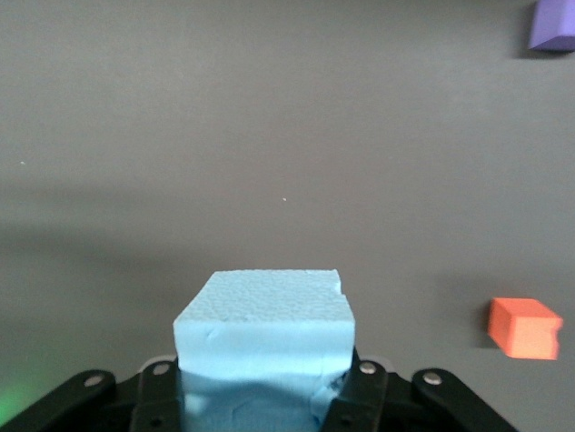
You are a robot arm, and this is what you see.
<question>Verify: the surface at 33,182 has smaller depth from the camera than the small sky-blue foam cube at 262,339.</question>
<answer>No</answer>
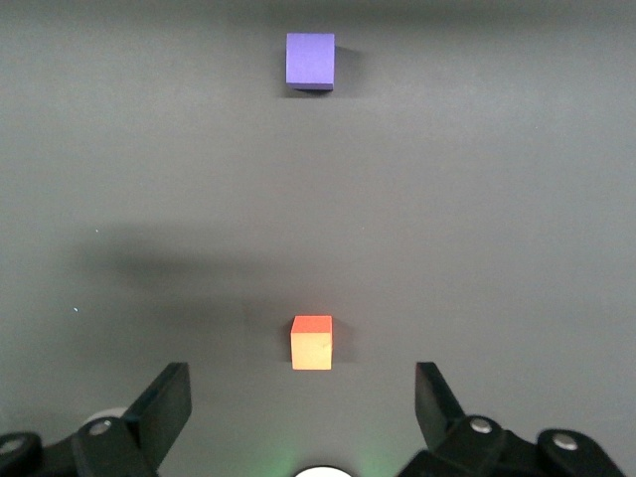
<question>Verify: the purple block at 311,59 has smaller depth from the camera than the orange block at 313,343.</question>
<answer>Yes</answer>
